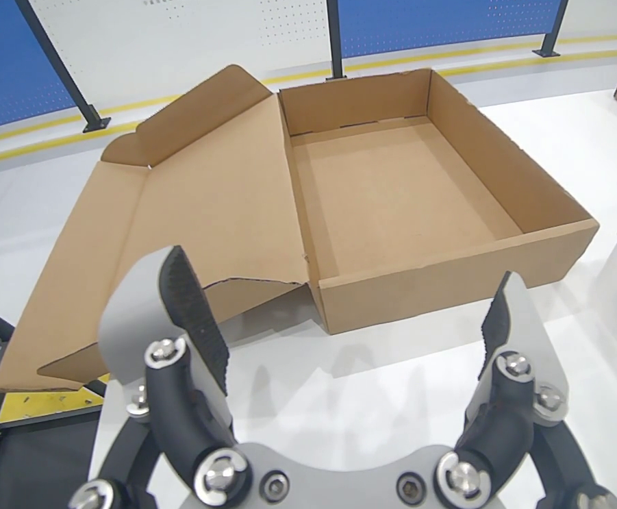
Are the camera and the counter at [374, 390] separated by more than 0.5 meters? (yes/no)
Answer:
No
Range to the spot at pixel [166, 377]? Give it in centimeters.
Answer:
Approx. 8.1 centimeters
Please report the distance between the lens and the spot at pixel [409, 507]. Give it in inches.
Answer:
Approx. 2.2 inches
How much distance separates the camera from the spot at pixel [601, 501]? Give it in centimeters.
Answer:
Approx. 6.1 centimeters
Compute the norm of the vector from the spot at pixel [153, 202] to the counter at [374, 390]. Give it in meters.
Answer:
Approx. 0.330 meters
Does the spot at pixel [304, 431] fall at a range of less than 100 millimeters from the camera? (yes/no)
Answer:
No
